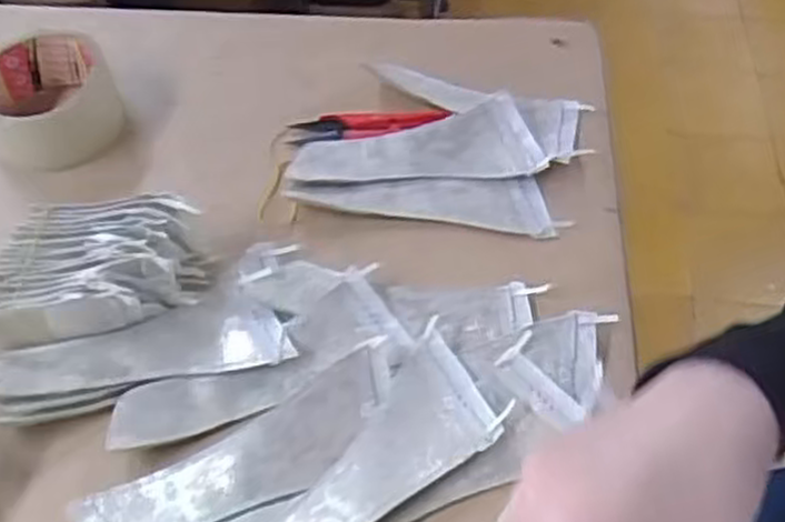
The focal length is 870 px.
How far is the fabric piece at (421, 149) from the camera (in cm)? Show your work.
Edge pixels: (286, 167), (549, 159)
Actual size ≈ 17.5 cm
Apparent size = sqrt((549 - 286)^2 + (167 - 159)^2) = 263 px
Depth = focal length * actual size / apparent size = 870 * 17.5 / 263 = 57.9 cm
